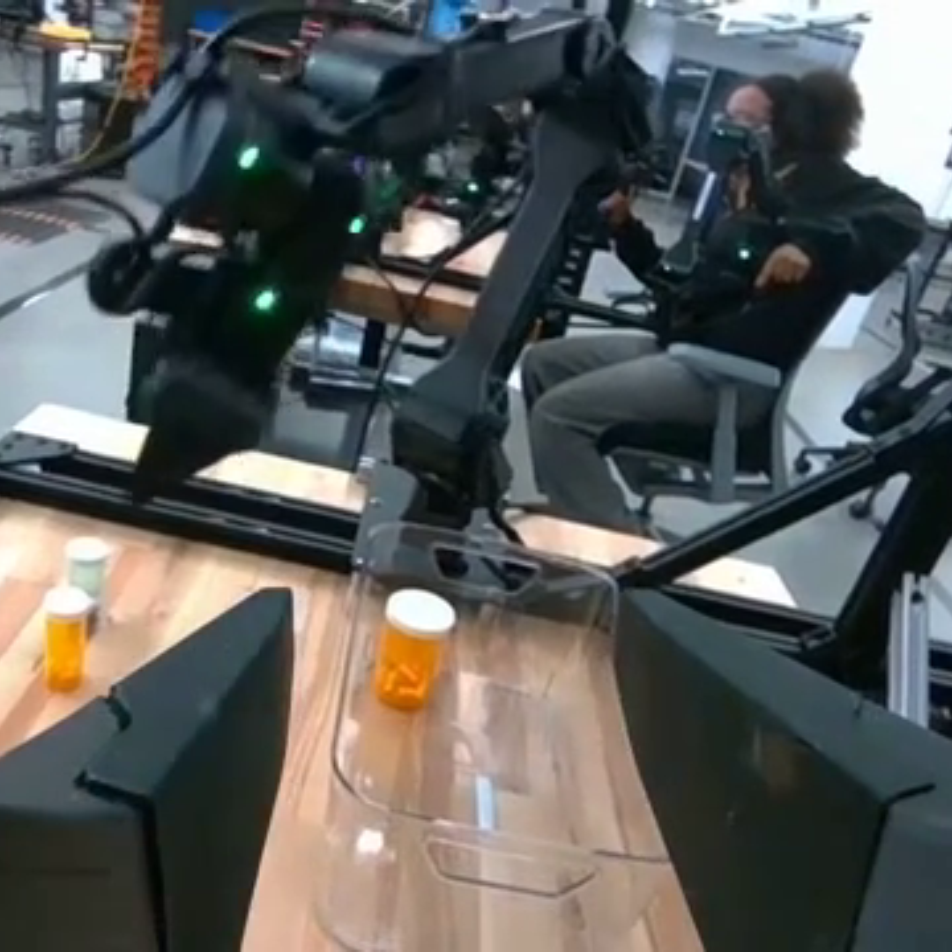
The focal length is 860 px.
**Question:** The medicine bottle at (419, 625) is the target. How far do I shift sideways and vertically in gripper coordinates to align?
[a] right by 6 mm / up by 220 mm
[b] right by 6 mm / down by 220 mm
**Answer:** b

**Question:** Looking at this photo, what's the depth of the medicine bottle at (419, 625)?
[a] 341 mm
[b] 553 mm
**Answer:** b

